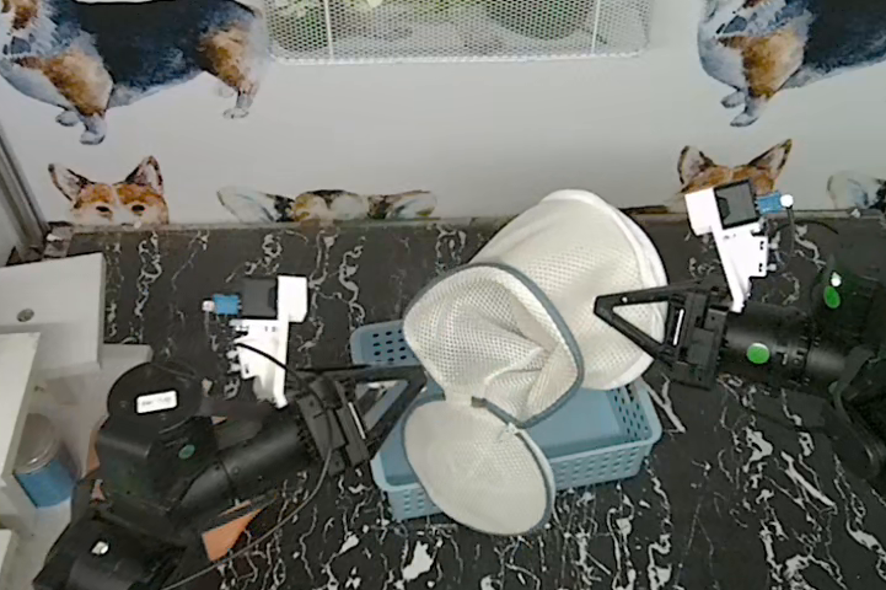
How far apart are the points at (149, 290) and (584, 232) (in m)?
0.682
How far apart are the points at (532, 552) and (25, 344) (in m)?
0.529
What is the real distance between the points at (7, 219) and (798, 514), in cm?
103.4
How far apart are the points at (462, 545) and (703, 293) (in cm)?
41.7
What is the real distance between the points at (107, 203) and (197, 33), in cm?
31.7
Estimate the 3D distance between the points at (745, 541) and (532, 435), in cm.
32.4
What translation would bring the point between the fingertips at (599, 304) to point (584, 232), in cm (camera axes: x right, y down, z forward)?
-1.4, -5.4, -1.8
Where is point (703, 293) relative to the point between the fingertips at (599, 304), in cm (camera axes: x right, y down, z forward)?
6.5, -0.8, -5.5
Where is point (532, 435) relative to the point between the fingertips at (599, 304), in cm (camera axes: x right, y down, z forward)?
-4.5, 11.1, 6.1
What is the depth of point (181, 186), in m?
1.229
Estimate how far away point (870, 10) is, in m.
1.062
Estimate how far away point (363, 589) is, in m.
0.916
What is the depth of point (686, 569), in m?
0.927
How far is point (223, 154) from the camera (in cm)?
119.3
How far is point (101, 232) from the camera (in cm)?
125.3
